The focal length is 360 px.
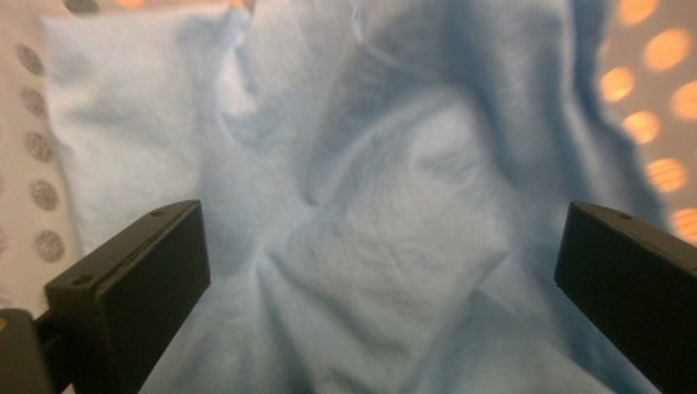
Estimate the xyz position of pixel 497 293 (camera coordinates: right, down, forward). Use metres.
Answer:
(0.051, 0.033, 0.123)

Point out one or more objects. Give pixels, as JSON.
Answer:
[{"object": "cloth", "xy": [378, 204]}]

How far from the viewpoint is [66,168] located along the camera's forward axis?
0.356ft

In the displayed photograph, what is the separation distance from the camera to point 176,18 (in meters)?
0.113

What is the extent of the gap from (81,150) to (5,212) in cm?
2.6

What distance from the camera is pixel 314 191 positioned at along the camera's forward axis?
12.8 centimetres

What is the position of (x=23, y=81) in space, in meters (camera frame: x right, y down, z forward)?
(-0.096, -0.034, 0.105)

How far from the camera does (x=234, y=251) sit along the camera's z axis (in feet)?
0.396

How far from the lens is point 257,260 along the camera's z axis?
12.7cm

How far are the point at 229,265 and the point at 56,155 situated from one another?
6.2 cm

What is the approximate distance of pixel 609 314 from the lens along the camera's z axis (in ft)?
0.252

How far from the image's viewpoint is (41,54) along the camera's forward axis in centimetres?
10.9

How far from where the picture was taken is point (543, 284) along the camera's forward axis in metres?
0.109
